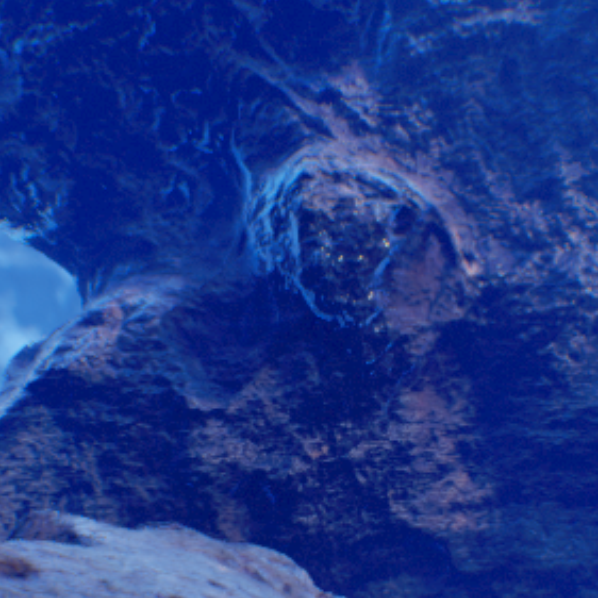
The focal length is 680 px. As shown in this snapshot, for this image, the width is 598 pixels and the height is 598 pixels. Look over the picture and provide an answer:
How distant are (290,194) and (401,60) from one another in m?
1.83

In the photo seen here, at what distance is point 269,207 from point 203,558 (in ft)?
8.31

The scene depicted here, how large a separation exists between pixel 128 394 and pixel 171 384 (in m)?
0.33

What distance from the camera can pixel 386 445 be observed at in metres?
5.08

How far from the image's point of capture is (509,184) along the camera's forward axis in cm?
584

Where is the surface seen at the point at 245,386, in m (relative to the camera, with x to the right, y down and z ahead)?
(-0.38, 0.67, 4.96)

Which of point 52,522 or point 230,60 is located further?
point 230,60

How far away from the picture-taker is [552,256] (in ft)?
18.2

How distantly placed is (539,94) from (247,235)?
103 inches

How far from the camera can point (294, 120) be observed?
5592 millimetres

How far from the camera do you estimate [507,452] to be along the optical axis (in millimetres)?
5392

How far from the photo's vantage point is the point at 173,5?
566 cm

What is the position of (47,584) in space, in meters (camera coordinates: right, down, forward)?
(-0.98, 1.11, 2.51)

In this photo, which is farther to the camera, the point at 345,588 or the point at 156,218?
the point at 156,218

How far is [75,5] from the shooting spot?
564 centimetres

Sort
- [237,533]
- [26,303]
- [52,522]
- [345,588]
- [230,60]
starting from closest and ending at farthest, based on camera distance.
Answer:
[52,522], [237,533], [345,588], [230,60], [26,303]

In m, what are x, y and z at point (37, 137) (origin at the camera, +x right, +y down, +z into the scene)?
(-2.06, -1.18, 5.91)

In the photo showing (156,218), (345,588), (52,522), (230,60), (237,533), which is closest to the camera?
(52,522)

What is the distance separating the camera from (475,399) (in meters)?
5.45

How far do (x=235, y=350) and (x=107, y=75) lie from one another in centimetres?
230

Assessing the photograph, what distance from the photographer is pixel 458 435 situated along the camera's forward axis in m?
5.35

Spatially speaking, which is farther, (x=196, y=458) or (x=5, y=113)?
(x=5, y=113)

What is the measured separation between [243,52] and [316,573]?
4046 millimetres
